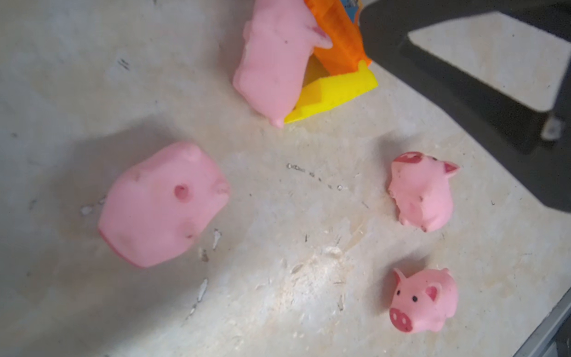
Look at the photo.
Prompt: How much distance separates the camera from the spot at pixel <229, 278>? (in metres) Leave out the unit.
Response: 0.136

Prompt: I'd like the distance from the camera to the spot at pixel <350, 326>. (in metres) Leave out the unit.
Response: 0.168

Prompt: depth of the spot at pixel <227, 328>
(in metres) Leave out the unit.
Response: 0.136

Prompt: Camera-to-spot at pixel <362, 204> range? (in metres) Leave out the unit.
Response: 0.171

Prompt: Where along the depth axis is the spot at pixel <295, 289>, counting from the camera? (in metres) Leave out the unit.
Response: 0.152

